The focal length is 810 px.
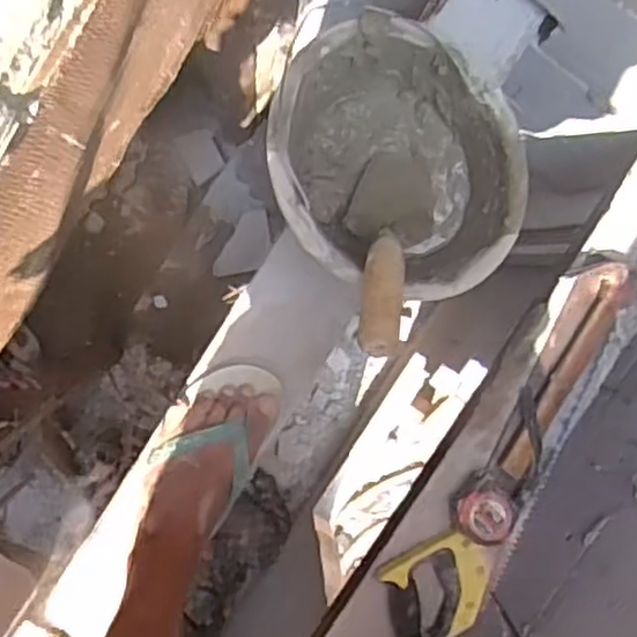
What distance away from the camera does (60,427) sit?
2.804 metres

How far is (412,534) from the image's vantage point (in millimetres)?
944

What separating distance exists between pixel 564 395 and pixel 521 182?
0.299 meters

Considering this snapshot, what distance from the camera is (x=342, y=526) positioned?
283.6cm

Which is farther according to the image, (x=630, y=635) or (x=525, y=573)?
(x=525, y=573)

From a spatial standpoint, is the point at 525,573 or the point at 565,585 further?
the point at 525,573

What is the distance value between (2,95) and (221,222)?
220.4 centimetres

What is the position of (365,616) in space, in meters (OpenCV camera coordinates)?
(0.055, 0.349, 0.942)

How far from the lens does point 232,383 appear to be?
0.899m

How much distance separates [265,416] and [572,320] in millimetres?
370

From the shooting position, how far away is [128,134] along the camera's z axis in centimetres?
100.7

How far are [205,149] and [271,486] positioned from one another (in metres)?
1.208

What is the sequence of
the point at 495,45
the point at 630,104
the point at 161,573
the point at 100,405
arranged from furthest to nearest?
the point at 100,405 > the point at 630,104 > the point at 495,45 > the point at 161,573

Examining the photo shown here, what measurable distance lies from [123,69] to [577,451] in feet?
2.831

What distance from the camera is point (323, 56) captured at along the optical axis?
750mm

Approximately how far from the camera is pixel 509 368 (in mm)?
958

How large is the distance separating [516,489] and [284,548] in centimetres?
206.7

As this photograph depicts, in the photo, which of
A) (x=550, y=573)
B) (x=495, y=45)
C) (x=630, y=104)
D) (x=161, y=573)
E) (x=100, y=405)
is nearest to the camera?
(x=161, y=573)

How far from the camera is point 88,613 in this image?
3.053ft

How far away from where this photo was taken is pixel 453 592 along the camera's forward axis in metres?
0.939

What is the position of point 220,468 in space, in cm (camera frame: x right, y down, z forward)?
(-10.5, 16.1, 86.2)

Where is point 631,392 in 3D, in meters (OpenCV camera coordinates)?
(0.469, 0.111, 1.223)

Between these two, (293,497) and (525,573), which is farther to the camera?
(293,497)
